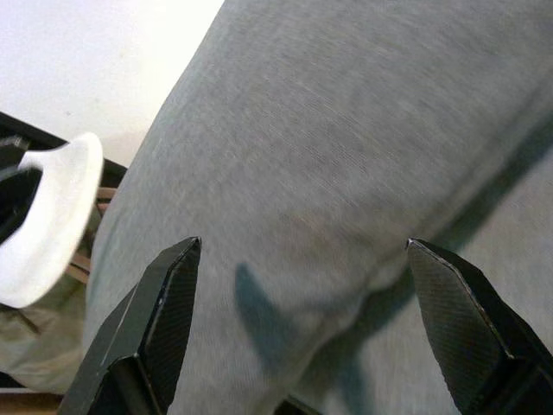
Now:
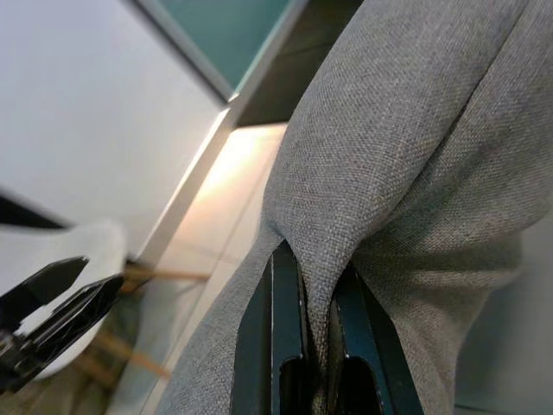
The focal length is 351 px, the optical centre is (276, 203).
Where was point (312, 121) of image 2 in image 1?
moved
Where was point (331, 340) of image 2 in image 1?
on the gripper
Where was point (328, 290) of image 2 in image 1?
moved
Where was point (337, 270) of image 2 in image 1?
moved
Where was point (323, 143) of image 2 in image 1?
moved
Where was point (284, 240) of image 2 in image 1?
on the gripper
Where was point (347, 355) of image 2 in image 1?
on the gripper
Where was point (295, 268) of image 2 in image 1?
on the gripper
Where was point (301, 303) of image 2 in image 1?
on the gripper
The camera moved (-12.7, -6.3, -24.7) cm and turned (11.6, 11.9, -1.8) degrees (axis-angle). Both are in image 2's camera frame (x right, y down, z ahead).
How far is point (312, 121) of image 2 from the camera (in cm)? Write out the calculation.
Same point in image 1: it moved, so can't triangulate
Estimated depth ≈ 9.5 cm
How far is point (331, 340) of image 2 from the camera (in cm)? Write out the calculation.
Same point in image 1: it moves with the camera, so can't triangulate
Estimated depth ≈ 7.5 cm
